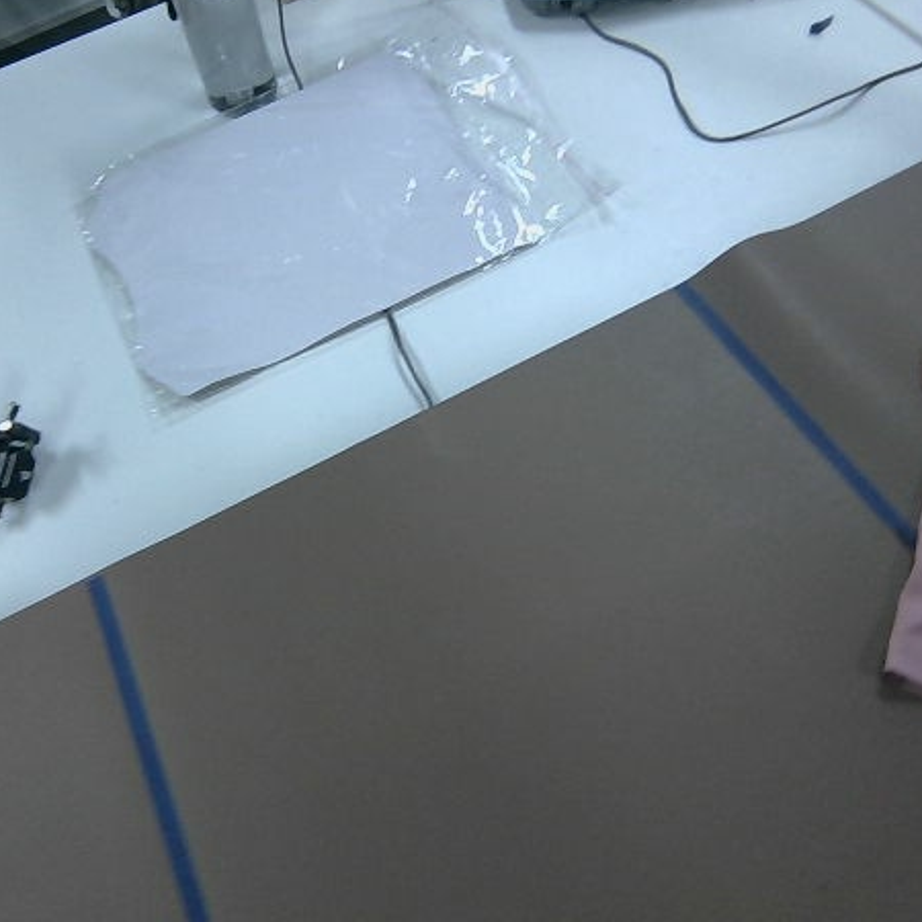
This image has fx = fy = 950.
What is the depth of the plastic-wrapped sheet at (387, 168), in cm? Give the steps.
Physical size ≈ 41.6 cm
Edge pixels: (122, 292), (536, 99)
Apparent size = √((536 - 122)² + (292 - 99)²) = 457 px
Depth = focal length · physical size / apparent size = 950 · 41.6 / 457 = 86.5 cm
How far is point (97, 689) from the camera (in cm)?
52.1
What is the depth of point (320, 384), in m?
0.740
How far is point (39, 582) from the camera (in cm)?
67.5
